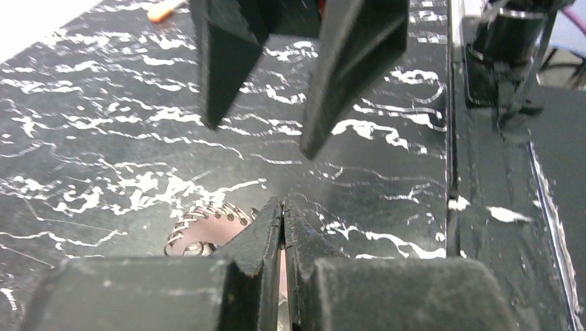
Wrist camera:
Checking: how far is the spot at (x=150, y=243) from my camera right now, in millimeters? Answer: Looks like 250 mm.
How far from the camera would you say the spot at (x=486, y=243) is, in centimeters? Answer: Maybe 22.3 cm.
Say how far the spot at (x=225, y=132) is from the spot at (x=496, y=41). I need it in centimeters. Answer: 31.8 cm or so.
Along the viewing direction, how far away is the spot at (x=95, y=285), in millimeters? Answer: About 31 mm.
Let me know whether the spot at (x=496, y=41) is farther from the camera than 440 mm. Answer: no
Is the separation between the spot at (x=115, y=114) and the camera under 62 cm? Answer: yes
